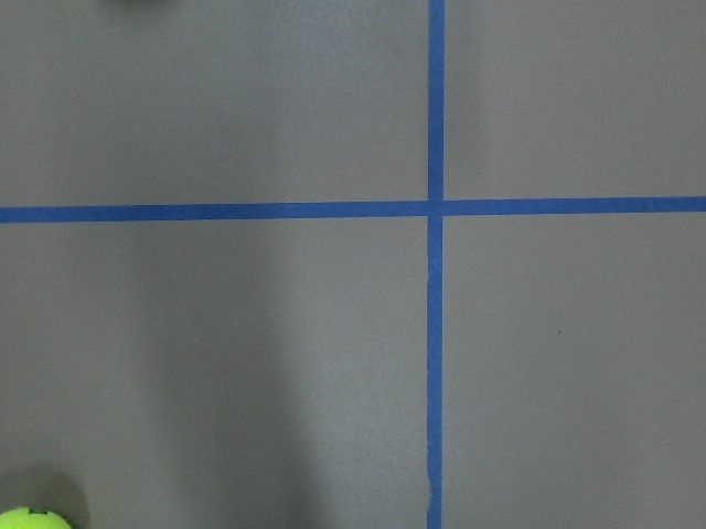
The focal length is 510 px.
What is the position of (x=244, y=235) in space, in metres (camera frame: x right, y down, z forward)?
(-0.071, -0.018, 0.332)

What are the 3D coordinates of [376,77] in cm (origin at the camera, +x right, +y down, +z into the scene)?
(1.5, -11.8, 32.5)

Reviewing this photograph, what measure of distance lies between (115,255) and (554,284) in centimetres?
29.0

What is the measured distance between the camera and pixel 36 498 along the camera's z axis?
34.3 cm

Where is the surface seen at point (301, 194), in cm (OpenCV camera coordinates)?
(-3.3, -4.4, 33.1)

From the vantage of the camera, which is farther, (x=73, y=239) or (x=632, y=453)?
(x=632, y=453)

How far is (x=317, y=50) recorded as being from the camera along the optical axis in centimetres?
32.2

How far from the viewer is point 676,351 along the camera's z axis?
0.347 meters

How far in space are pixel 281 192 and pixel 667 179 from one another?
255 mm

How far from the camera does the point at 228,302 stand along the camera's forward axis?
33.6 centimetres

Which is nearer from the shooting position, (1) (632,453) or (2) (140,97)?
(2) (140,97)

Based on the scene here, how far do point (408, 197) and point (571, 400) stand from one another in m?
0.179

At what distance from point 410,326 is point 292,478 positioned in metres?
0.132

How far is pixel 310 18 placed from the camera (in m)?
0.320

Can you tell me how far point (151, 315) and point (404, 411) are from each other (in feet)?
0.592

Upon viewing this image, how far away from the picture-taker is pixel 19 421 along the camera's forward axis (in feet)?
1.109

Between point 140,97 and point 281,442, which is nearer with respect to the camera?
point 140,97

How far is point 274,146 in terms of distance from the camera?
327mm

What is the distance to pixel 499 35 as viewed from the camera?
0.324 metres

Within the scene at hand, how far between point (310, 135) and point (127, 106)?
0.384ft

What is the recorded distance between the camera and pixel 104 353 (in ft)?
1.102
